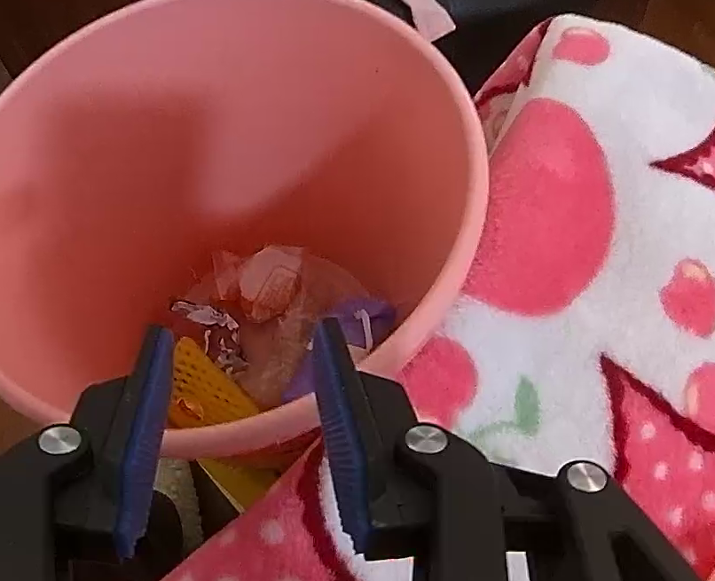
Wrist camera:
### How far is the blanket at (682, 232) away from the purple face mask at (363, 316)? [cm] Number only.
21.2

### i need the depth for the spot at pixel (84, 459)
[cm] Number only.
7.5

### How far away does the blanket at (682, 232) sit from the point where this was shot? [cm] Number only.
20.3

